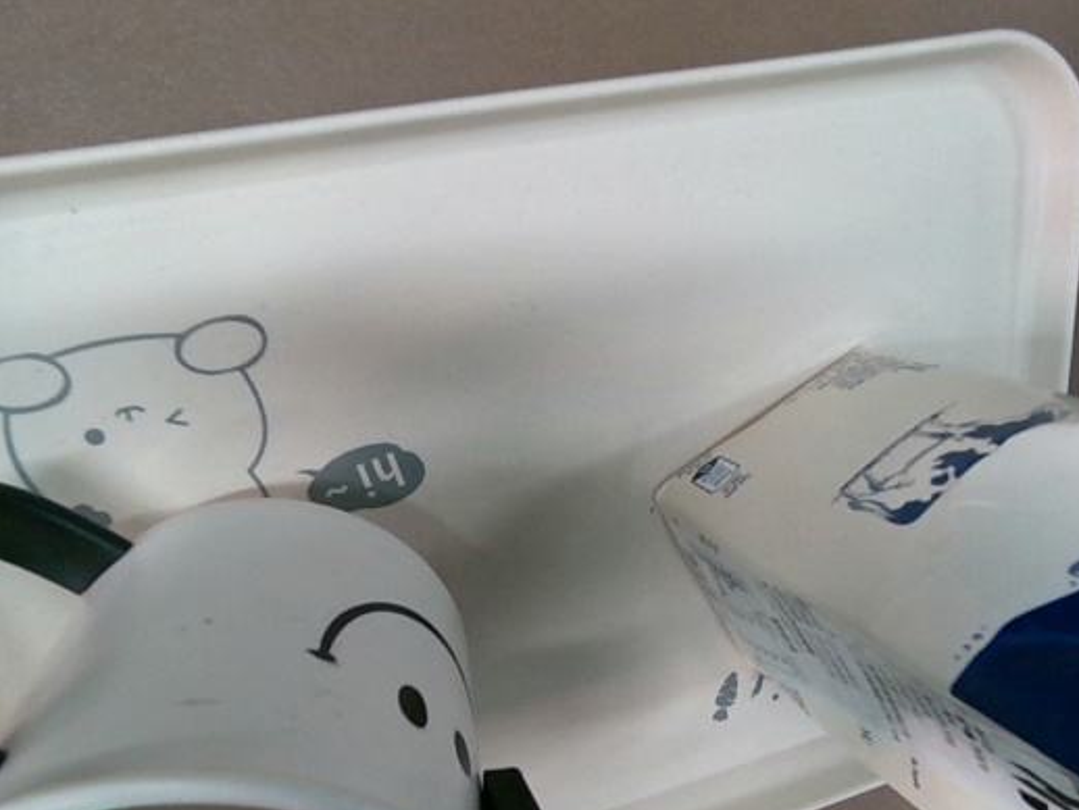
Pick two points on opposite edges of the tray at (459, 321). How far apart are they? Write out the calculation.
True span ≈ 18.6 cm
Opposite edges: (449, 103), (538, 793)
Span in pixels = √((538 - 449)² + (793 - 103)²) = 696 px
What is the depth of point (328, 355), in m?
0.184
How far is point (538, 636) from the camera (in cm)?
22.5
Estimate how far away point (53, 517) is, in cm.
15.4
